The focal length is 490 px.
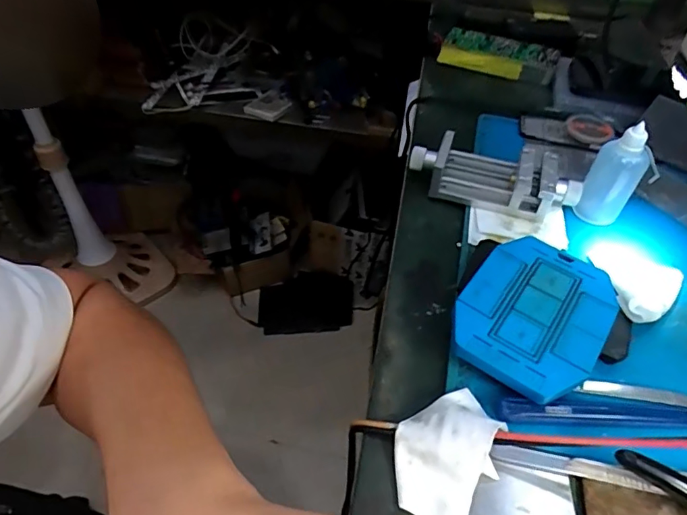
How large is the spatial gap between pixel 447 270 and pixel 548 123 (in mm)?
234

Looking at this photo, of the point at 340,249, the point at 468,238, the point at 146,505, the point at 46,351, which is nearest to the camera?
the point at 146,505

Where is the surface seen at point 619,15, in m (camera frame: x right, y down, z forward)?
(0.366, -0.321, 0.652)

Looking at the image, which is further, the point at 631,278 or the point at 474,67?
the point at 474,67

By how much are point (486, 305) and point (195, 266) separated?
101.9cm

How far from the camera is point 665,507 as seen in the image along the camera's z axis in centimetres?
25.5

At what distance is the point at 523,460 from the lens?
0.27 m

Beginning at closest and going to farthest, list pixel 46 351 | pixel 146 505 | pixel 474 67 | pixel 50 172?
pixel 146 505
pixel 46 351
pixel 474 67
pixel 50 172

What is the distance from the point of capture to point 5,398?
0.814 feet

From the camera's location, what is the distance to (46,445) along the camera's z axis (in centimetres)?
94.0

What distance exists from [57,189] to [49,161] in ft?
0.45

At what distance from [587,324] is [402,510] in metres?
0.16

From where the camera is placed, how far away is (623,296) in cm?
32.6

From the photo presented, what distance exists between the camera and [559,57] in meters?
0.55

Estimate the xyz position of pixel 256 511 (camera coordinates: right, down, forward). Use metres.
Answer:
(-0.035, 0.103, 0.199)

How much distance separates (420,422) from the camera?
0.888 feet

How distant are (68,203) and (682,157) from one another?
46.31 inches

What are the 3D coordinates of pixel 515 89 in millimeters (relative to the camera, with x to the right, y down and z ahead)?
(195, -190, 556)

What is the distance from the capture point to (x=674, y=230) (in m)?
0.40

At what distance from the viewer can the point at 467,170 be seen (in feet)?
1.38

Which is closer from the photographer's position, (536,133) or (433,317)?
(433,317)

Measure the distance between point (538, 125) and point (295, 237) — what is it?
83.6 cm

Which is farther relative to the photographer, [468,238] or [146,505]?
[468,238]
